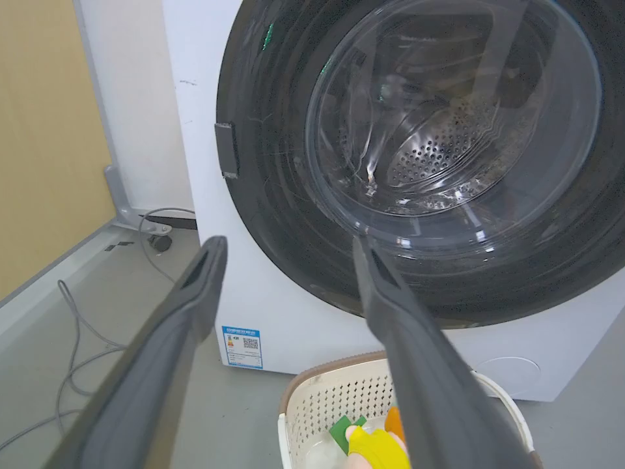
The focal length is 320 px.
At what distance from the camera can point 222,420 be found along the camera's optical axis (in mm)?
572

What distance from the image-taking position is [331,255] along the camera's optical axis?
0.423 m

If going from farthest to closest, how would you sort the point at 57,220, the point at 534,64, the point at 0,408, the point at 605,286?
the point at 57,220
the point at 0,408
the point at 605,286
the point at 534,64

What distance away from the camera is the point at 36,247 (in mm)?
767

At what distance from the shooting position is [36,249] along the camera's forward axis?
2.508ft

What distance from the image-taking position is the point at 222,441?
1.773 ft

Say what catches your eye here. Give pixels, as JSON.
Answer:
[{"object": "glass", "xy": [443, 143]}]

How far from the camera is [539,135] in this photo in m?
0.372

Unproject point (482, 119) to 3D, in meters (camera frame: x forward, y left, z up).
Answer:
(0.384, -0.203, 0.138)

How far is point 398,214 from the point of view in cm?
45.1

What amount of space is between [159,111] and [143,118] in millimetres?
62

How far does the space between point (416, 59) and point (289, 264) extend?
0.942 ft

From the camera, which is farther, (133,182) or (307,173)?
(133,182)

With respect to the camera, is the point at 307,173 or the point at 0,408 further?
the point at 0,408

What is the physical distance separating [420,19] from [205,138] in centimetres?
27.0

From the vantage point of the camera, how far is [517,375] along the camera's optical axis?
547 mm

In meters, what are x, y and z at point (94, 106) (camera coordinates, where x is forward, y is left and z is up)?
(0.869, 0.634, 0.371)

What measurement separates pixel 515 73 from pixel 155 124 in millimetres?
926
